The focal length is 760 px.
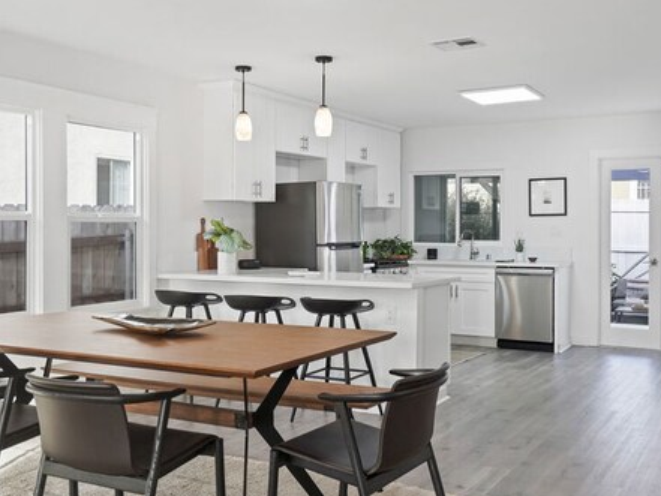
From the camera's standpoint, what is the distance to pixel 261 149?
6.46 metres

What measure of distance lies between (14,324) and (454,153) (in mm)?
6044

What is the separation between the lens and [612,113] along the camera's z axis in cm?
777

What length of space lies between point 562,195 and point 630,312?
4.63 ft

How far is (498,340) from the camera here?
796 cm

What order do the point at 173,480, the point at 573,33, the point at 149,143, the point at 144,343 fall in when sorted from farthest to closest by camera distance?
1. the point at 149,143
2. the point at 573,33
3. the point at 173,480
4. the point at 144,343

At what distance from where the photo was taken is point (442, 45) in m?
4.93

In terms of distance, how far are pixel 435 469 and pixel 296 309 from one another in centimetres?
305

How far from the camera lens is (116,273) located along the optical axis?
5662mm

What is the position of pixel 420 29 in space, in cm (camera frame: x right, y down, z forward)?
(54, -131, 455)

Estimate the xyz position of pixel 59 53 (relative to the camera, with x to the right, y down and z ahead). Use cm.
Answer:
(-179, -129, 506)

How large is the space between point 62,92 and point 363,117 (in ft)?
12.0

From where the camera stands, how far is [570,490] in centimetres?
359

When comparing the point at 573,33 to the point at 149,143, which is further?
the point at 149,143

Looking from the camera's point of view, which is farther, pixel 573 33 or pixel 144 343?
pixel 573 33

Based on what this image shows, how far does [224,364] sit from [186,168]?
382cm

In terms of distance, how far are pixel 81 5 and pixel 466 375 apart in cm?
415

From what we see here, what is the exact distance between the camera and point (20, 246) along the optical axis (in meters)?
4.92

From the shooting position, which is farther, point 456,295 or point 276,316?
point 456,295

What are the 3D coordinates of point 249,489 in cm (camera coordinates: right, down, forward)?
(-38, 114, 363)

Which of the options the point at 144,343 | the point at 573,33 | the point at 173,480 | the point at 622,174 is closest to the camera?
the point at 144,343

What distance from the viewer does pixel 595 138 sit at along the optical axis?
26.1 ft

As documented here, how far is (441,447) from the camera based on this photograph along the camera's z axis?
431cm
